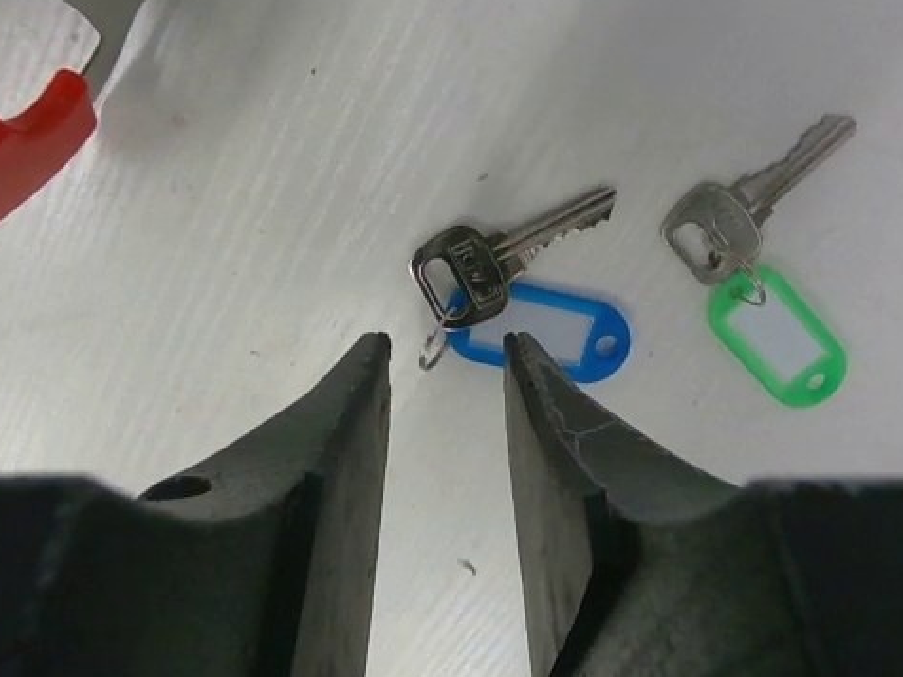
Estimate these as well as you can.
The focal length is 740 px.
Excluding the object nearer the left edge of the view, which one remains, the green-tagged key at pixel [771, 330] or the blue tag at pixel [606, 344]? the green-tagged key
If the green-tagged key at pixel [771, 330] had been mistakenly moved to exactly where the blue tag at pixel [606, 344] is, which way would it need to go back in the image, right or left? right
